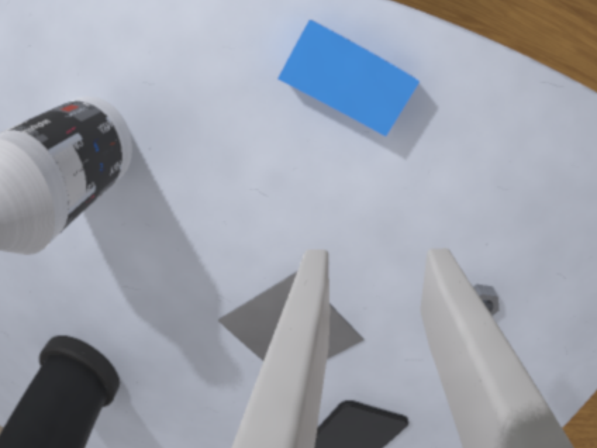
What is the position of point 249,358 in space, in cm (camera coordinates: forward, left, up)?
(35.6, 4.4, -11.7)

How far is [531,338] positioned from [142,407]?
1.305 ft

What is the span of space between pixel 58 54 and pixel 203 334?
0.813 feet

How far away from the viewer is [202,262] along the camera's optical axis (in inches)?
12.29

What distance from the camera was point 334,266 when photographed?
1.000 feet

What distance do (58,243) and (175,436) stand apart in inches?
10.13

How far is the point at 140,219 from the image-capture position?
29.9 cm

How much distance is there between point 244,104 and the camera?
0.836 ft

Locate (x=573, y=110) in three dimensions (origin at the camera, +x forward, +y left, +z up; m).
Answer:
(0.234, -0.184, 0.076)

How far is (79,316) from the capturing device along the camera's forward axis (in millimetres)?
354

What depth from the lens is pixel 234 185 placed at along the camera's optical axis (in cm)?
28.1

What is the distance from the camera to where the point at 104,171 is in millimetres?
239

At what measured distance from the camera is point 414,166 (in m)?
0.265

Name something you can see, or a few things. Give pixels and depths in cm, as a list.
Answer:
- phone (352, 440): 39.4 cm
- tile (265, 316): 32.8 cm
- block (348, 78): 22.4 cm
- bottle (35, 181): 17.8 cm

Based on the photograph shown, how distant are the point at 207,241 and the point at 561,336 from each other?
319 millimetres
